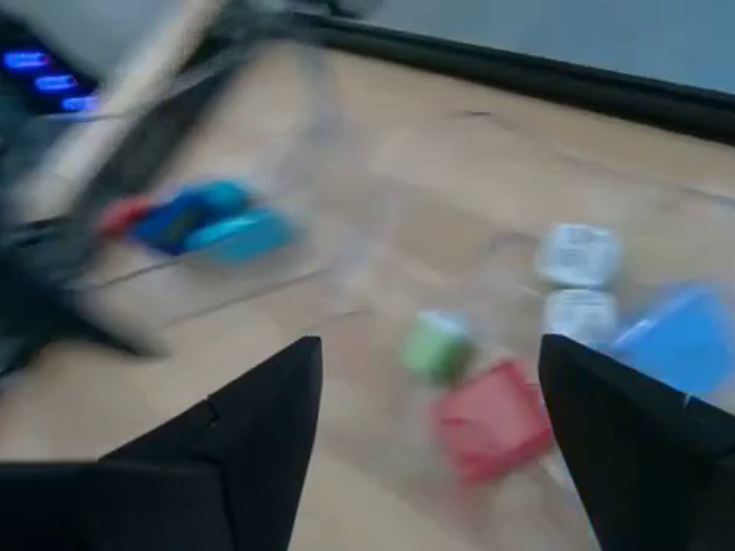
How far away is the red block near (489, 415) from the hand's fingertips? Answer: roughly 16.2 cm
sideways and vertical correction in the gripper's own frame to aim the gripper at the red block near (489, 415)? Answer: 4.0 cm to the right, 10.4 cm down
